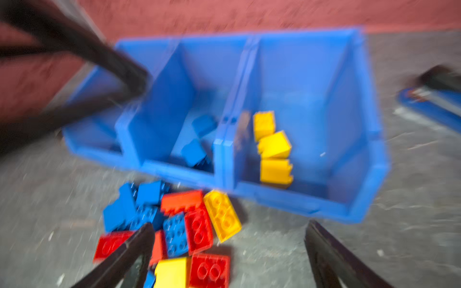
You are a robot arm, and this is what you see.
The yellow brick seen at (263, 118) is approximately 0.035 metres in width.
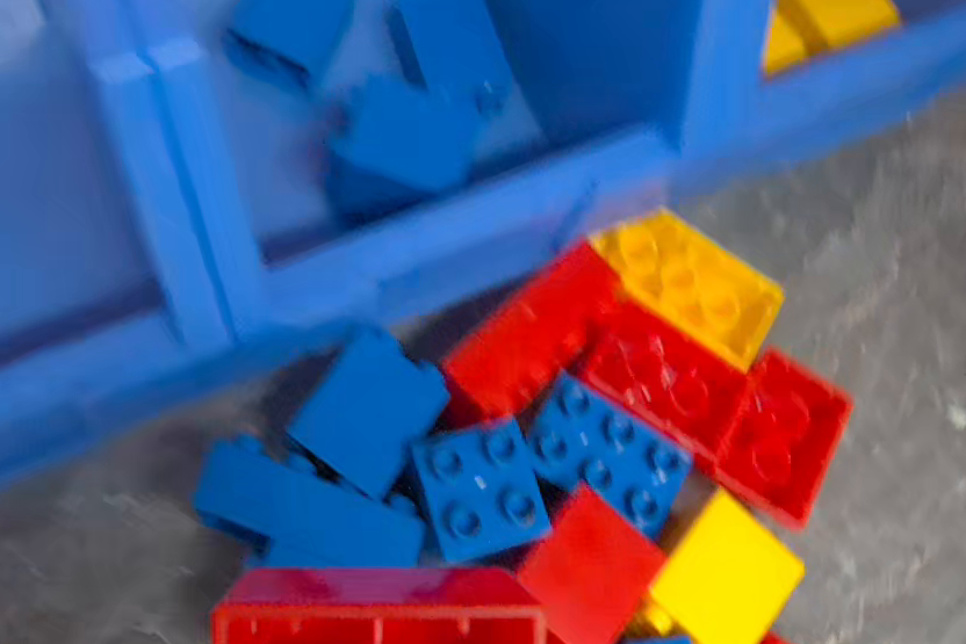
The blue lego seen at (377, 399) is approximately 0.032 metres in width.
